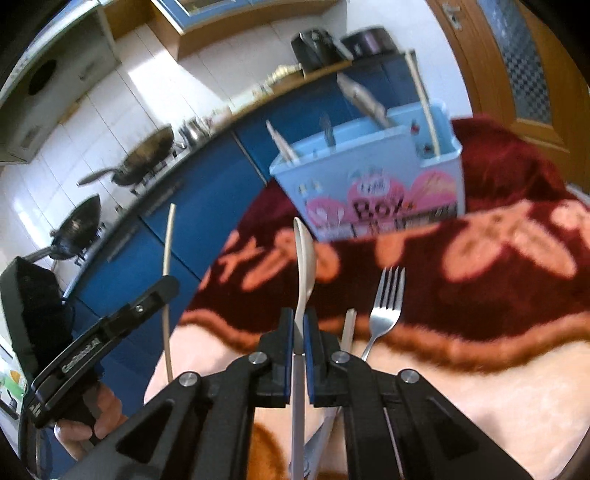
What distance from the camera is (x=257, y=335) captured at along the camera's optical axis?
22.1 cm

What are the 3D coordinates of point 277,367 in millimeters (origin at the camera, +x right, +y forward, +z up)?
(-6, 76, -41)

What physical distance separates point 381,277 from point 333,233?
0.097 metres

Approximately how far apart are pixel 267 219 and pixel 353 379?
0.355 metres

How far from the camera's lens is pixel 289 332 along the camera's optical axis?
0.097 m

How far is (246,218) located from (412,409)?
0.437 metres

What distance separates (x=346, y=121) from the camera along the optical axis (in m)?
0.786

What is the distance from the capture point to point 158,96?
769 millimetres

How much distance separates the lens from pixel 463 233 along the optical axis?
17.0cm

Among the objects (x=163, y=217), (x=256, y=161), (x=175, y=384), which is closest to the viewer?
(x=175, y=384)

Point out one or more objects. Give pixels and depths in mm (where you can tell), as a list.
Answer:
- blanket (498, 303)
- blue utensil box (372, 185): 194 mm
- pale plastic spoon (305, 255): 140 mm

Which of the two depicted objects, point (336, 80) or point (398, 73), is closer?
point (336, 80)

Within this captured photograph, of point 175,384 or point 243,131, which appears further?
point 243,131

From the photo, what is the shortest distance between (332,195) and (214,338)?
8.36 inches

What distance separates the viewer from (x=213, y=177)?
2.069 feet

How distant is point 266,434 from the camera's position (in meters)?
0.136

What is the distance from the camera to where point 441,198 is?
0.597ft

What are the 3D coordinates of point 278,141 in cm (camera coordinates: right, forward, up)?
(-2.0, 24.8, 13.8)
